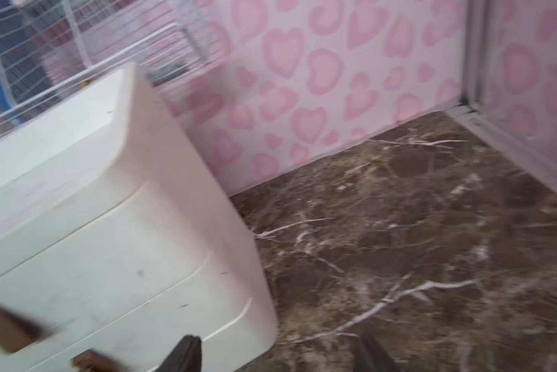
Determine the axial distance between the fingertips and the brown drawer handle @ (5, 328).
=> 5.3 cm.
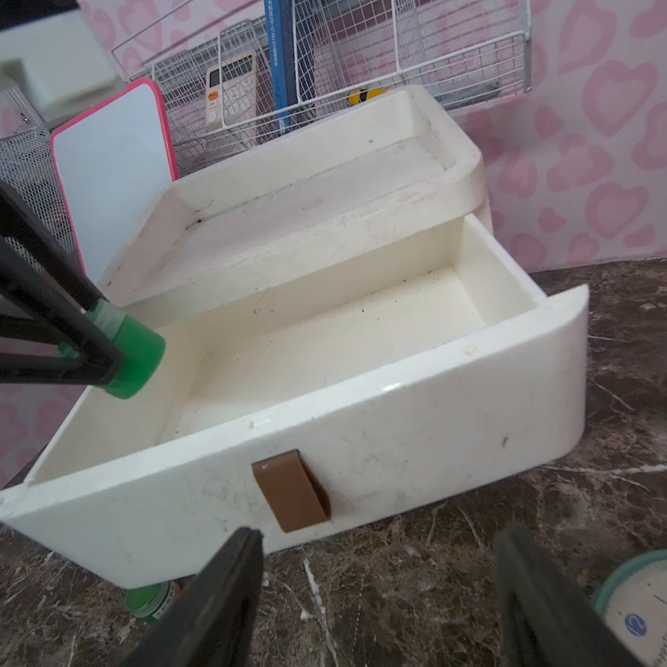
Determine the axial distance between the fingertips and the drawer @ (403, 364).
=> 6.0 cm.
